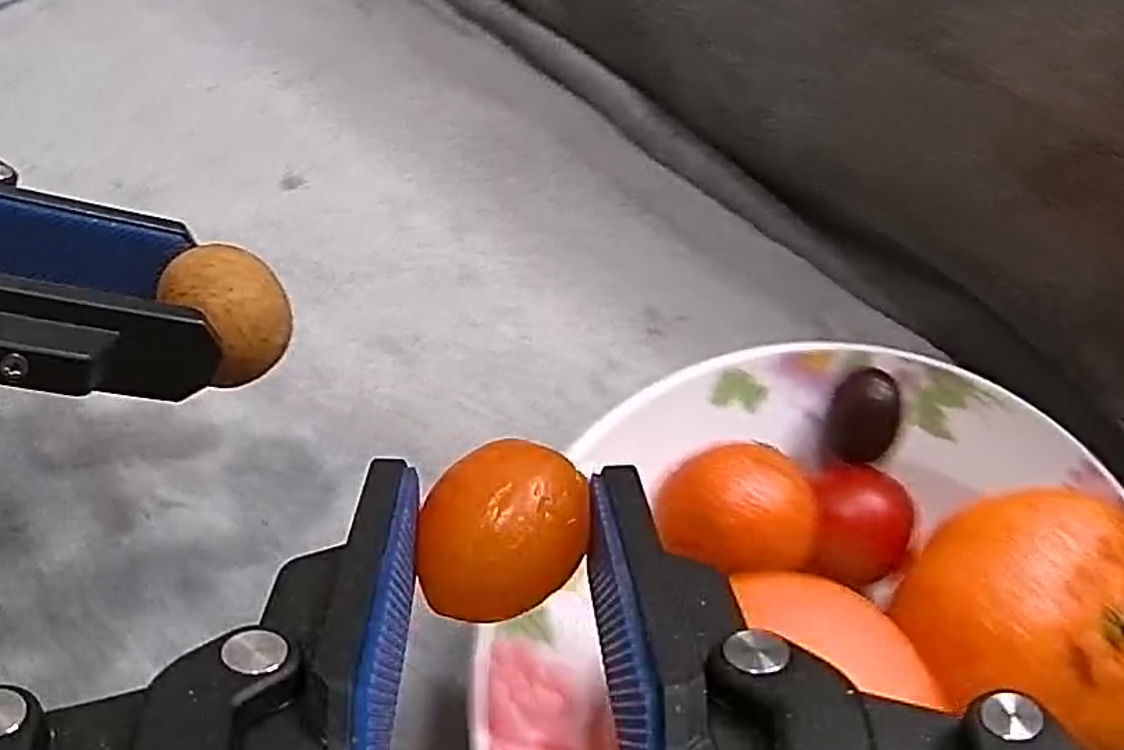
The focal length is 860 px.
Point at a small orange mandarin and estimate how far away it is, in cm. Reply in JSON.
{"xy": [502, 529], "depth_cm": 11.2}
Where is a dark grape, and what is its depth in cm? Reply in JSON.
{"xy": [871, 413], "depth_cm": 18.6}
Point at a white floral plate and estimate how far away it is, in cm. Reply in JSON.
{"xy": [540, 717], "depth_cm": 14.9}
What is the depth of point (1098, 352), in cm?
20.2
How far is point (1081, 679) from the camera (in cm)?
11.8
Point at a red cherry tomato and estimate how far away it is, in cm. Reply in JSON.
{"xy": [864, 518], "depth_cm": 17.4}
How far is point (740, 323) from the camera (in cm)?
25.4
